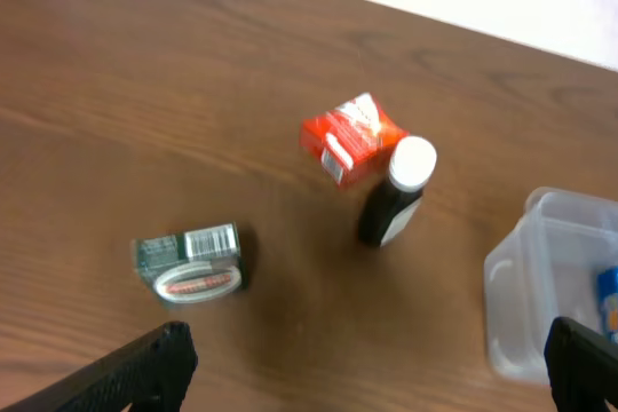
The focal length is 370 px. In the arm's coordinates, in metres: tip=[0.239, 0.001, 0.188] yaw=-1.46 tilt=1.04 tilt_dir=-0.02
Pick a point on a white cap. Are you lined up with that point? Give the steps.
White cap: pixel (416, 153)
Spot straight below the gripper: (296, 405)
Gap right in the picture ≈ 0.059 m
Gap up in the picture ≈ 0.148 m
Picture right, in the arm's axes = (cos(yaw), sin(yaw)) = (cos(-1.46), sin(-1.46)) = (0.111, -0.994)
Picture up, in the arm's axes = (-sin(yaw), cos(yaw)) = (0.994, 0.111)
Move = gap right × picture right + gap up × picture up = 0.059 × (0.111, -0.994) + 0.148 × (0.994, 0.111) = (0.154, -0.042) m
Goal = tip + move = (0.239, 0.001) + (0.154, -0.042) = (0.393, -0.041) m
Distance to move = √(0.154² + (-0.042)²) = 0.160 m
Lined up (within 0.02 m)? 0.160 ≥ 0.02, so no
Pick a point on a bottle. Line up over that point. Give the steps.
Bottle: pixel (395, 196)
Spot straight below the gripper: (296, 405)
Gap right in the picture ≈ 0.054 m
Gap up in the picture ≈ 0.136 m
Picture right, in the arm's axes = (cos(yaw), sin(yaw)) = (cos(-1.46), sin(-1.46)) = (0.111, -0.994)
Picture up, in the arm's axes = (-sin(yaw), cos(yaw)) = (0.994, 0.111)
Move = gap right × picture right + gap up × picture up = 0.054 × (0.111, -0.994) + 0.136 × (0.994, 0.111) = (0.141, -0.039) m
Goal = tip + move = (0.239, 0.001) + (0.141, -0.039) = (0.380, -0.038) m
Distance to move = √(0.141² + (-0.039)²) = 0.146 m
Lined up already (within 0.02 m)? 0.146 ≥ 0.02, so no
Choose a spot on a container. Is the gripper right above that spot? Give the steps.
Container: pixel (580, 234)
Spot straight below the gripper: (296, 405)
Gap right in the picture ≈ 0.225 m
Gap up in the picture ≈ 0.132 m
Picture right, in the arm's axes = (cos(yaw), sin(yaw)) = (cos(-1.46), sin(-1.46)) = (0.111, -0.994)
Picture up, in the arm's axes = (-sin(yaw), cos(yaw)) = (0.994, 0.111)
Move = gap right × picture right + gap up × picture up = 0.225 × (0.111, -0.994) + 0.132 × (0.994, 0.111) = (0.156, -0.209) m
Goal = tip + move = (0.239, 0.001) + (0.156, -0.209) = (0.395, -0.208) m
Distance to move = √(0.156² + (-0.209)²) = 0.261 m
Lined up (within 0.02 m)? 0.261 ≥ 0.02, so no
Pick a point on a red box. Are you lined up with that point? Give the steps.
Red box: pixel (351, 136)
Spot straight below the gripper: (296, 405)
Gap right in the picture ≈ 0.027 m
Gap up in the picture ≈ 0.226 m
Picture right, in the arm's axes = (cos(yaw), sin(yaw)) = (cos(-1.46), sin(-1.46)) = (0.111, -0.994)
Picture up, in the arm's axes = (-sin(yaw), cos(yaw)) = (0.994, 0.111)
Move = gap right × picture right + gap up × picture up = 0.027 × (0.111, -0.994) + 0.226 × (0.994, 0.111) = (0.228, -0.002) m
Goal = tip + move = (0.239, 0.001) + (0.228, -0.002) = (0.467, -0.001) m
Distance to move = √(0.228² + (-0.002)²) = 0.228 m
Lined up (within 0.02 m)? 0.228 ≥ 0.02, so no
